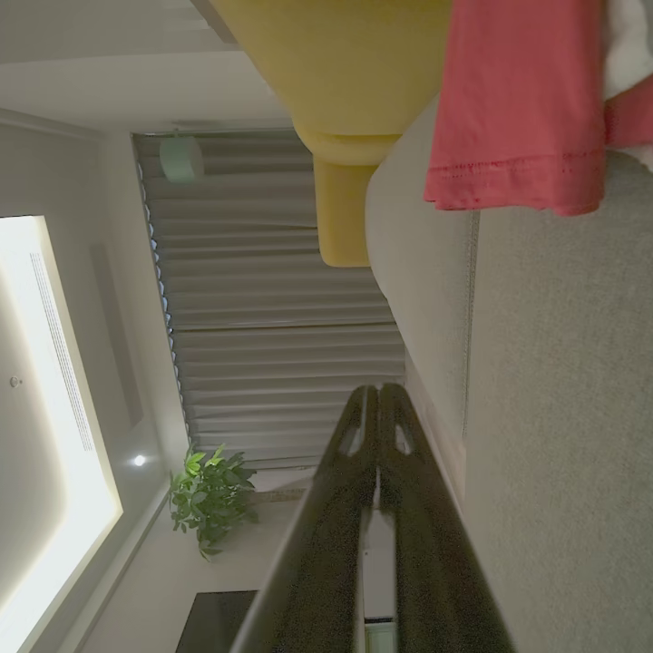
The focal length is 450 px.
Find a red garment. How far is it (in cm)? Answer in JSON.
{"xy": [524, 130], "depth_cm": 18.0}
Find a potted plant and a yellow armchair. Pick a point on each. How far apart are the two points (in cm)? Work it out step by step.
Potted plant: pixel (210, 491), depth ≈ 346.2 cm
Yellow armchair: pixel (343, 53), depth ≈ 60.2 cm
Gap across the image ≈ 188.4 cm
Depth gap = 346.2 - 60.2 = 286.0 cm
Straight-line distance = √(gap across the image² + depth gap²) = √(188.4² + 286.0²) = 342.5 cm
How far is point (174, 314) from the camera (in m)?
3.846
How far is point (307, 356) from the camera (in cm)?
406.4
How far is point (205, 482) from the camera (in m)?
3.487
